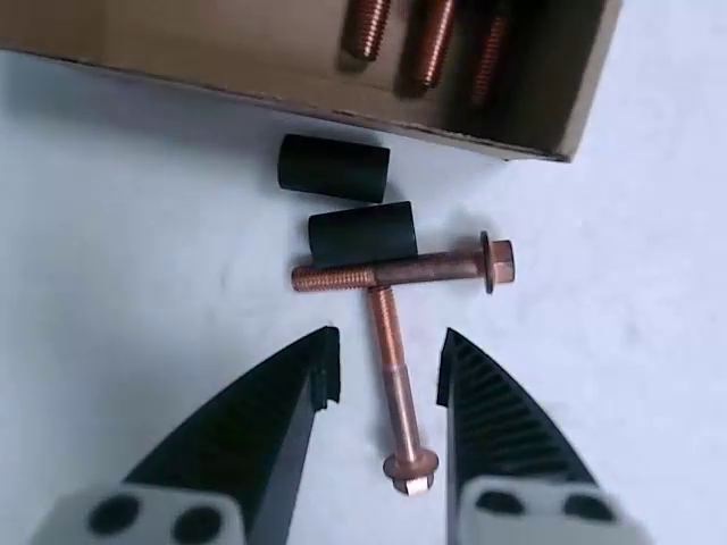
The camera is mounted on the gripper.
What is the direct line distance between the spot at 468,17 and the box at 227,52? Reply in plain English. Straight line: 7.8cm.
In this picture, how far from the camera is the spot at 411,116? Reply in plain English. 17.1cm.
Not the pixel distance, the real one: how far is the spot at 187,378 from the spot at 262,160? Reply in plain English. Best guess: 8.6cm.
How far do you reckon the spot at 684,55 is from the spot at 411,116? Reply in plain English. It comes to 8.4cm.
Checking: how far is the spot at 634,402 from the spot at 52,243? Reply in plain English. approx 21.5cm
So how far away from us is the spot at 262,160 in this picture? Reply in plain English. About 17.0cm.
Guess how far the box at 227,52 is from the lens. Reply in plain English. Maybe 16.9cm.
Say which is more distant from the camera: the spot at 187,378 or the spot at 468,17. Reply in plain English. The spot at 187,378, I'd say.
